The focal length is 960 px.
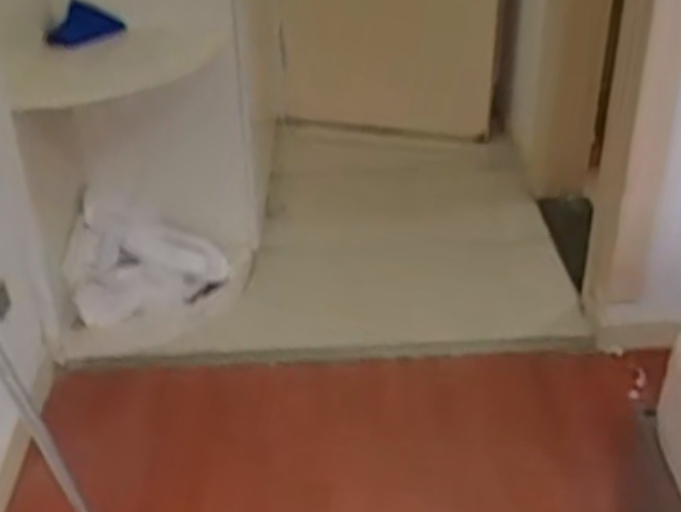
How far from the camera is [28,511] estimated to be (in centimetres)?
173.2

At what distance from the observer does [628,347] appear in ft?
7.967

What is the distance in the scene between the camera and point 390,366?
2.337 m

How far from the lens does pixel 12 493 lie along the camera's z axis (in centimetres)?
171.6

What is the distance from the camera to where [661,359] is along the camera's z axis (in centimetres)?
239.2

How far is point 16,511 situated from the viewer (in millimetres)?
1728

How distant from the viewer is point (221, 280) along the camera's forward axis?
8.698ft

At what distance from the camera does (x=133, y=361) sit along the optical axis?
2444 millimetres
